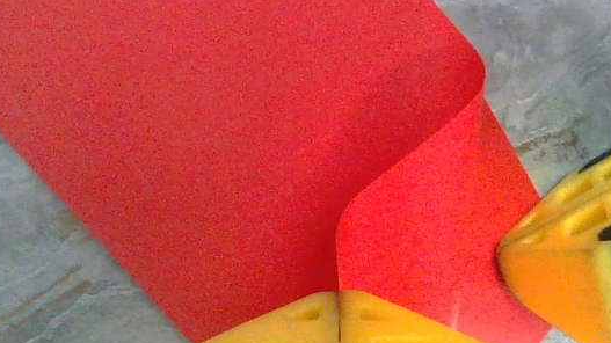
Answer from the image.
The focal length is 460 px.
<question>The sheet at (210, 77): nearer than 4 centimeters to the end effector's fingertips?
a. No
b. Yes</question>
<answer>a.</answer>
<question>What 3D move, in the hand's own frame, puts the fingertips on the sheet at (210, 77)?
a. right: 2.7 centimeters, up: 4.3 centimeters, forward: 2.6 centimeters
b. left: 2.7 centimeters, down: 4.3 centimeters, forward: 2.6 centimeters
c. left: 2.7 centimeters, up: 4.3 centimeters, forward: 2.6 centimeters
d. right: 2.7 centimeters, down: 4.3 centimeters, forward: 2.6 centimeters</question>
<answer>c.</answer>
